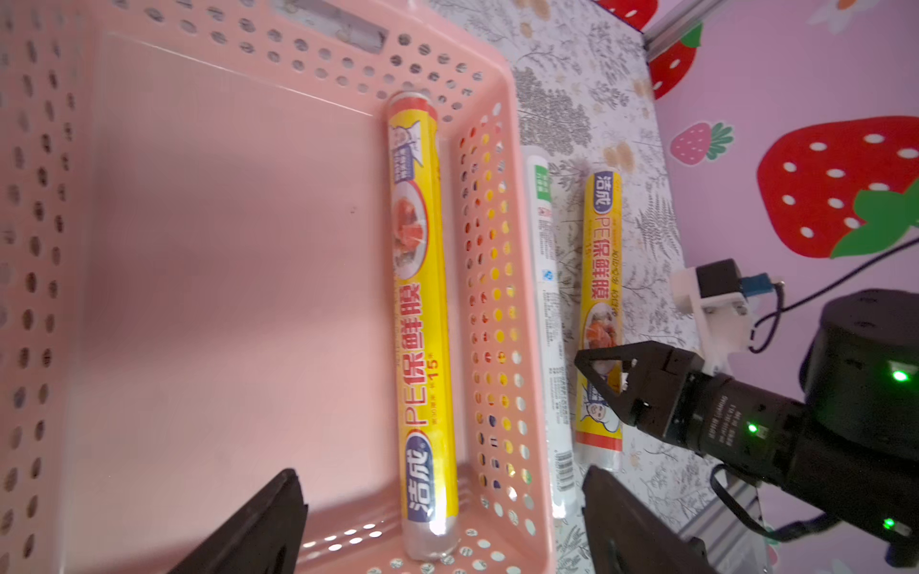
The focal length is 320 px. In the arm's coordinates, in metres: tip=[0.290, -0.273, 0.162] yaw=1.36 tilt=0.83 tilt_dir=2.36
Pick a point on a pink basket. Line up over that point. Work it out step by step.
Pink basket: at (196, 280)
Spot straight below the gripper: (339, 417)
Error right in the image ≈ -0.088 m
Error up in the image ≈ 0.079 m
Image right, in the arm's axes = (cos(yaw), sin(yaw)) = (cos(1.36), sin(1.36)) = (0.209, 0.978)
Image up, in the arm's axes = (-sin(yaw), cos(yaw)) = (-0.978, 0.209)
Move = error right × image right + error up × image up = -0.088 × (0.209, 0.978) + 0.079 × (-0.978, 0.209) = (-0.096, -0.070) m
Target = tip + move = (0.290, -0.273) + (-0.096, -0.070) = (0.194, -0.343) m
Distance to move = √((-0.096)² + (-0.070)²) = 0.119 m
Lined up before moving (within 0.02 m)? 0.119 ≥ 0.02, so no
